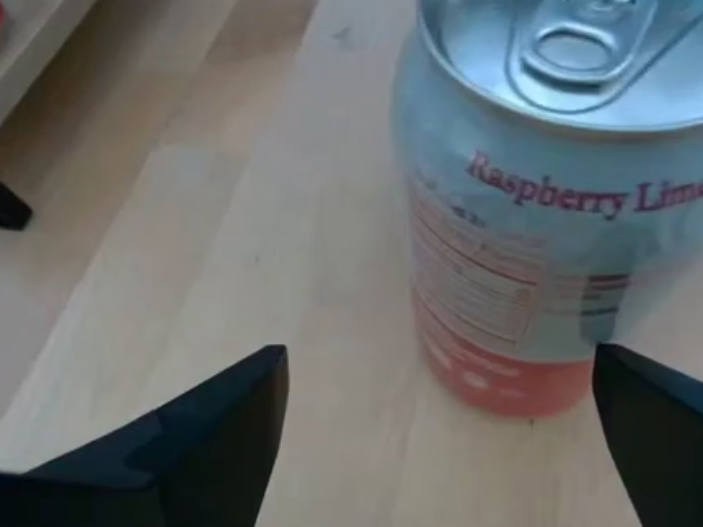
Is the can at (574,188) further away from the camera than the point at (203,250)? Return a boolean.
false
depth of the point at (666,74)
Estimated at 7.7 centimetres.
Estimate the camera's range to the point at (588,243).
Estimated at 8.3 centimetres.
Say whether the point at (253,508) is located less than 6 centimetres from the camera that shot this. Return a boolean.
false
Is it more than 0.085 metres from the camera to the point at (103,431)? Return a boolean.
true
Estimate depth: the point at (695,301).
The point at (695,301) sits about 17.4 centimetres away.
